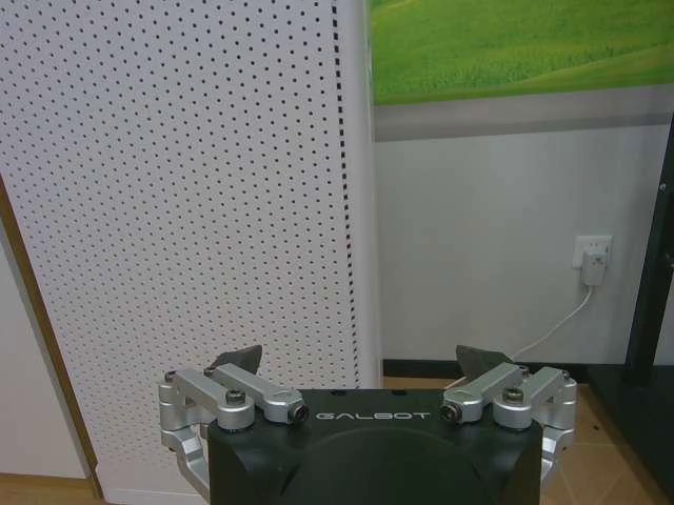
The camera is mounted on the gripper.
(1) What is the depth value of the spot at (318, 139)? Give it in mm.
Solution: 526
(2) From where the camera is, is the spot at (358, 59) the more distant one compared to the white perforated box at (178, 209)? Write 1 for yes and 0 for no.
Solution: 0
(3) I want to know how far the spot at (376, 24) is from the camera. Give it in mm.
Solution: 924
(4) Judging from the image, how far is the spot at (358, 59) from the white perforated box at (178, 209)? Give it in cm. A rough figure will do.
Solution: 32
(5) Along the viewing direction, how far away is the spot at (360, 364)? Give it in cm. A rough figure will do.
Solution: 64
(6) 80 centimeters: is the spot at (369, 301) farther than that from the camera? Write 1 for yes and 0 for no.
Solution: 0
